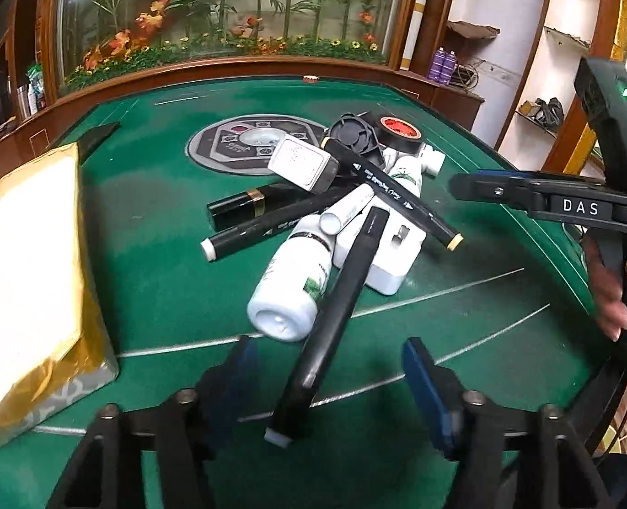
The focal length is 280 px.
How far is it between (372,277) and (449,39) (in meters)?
1.732

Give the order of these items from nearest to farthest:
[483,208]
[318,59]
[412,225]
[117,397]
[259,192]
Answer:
[117,397] < [412,225] < [259,192] < [483,208] < [318,59]

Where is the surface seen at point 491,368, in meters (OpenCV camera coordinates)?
(0.114, 0.073, 0.143)

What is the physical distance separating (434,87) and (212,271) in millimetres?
1544

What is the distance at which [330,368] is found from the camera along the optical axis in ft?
0.458

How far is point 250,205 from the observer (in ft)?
0.676

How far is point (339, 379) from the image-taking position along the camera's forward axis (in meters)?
0.135

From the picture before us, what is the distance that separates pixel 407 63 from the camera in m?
1.324

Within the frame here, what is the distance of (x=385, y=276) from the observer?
0.535 ft

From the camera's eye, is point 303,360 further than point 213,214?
No

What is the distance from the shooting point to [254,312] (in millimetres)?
131

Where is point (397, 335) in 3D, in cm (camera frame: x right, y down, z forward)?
(5.0, 4.8, 15.7)

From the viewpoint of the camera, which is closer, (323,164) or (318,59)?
(323,164)

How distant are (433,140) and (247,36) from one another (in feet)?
3.751

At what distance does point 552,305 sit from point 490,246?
0.284ft

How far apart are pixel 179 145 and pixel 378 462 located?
36.6 cm

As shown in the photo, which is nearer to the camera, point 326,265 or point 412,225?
point 326,265

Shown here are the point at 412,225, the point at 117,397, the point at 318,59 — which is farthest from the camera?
the point at 318,59

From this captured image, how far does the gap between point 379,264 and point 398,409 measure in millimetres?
83

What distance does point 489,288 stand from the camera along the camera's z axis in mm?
192

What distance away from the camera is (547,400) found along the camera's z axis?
0.404 ft

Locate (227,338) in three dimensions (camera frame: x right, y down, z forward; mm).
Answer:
(-48, 46, 145)

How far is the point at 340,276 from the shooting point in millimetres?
143
